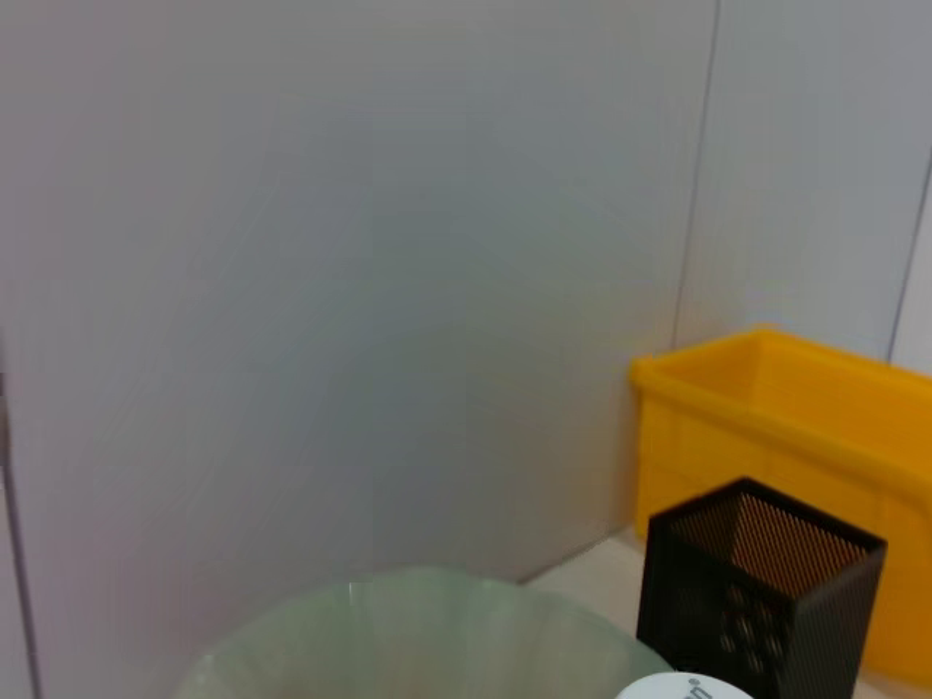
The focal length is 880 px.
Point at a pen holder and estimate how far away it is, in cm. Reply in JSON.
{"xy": [757, 599], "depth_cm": 35.1}
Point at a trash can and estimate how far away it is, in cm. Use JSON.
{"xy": [787, 423], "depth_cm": 47.4}
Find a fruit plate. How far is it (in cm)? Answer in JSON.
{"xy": [408, 625], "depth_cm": 39.9}
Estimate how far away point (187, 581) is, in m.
0.365
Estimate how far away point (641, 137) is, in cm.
50.4
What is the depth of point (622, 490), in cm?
58.9
